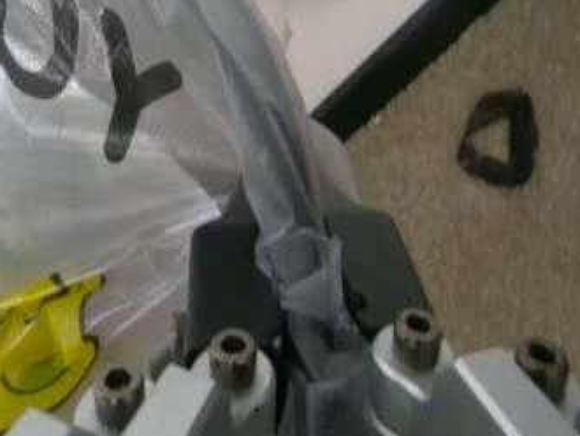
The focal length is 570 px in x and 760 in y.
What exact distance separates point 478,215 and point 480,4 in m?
0.141

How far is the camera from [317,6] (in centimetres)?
47.3

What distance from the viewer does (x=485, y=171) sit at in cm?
49.6

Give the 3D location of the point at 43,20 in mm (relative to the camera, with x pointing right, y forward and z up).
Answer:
(-60, 131, 36)

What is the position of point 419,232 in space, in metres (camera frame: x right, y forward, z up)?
(0.109, 0.514, -0.010)

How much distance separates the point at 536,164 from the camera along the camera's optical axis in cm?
47.6

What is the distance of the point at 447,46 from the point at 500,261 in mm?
159

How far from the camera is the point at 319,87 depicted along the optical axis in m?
0.531

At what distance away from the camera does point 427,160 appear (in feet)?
1.728

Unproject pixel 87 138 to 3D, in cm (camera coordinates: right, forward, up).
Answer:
(-5.0, 13.4, 1.5)

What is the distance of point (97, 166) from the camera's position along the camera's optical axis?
0.446ft

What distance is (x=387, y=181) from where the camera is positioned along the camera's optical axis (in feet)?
1.782

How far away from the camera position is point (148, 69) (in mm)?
133

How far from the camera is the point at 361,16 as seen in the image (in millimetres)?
495
